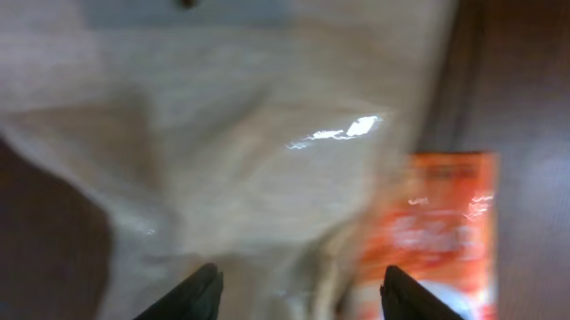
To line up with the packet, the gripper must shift right.
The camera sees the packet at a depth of 113 mm.
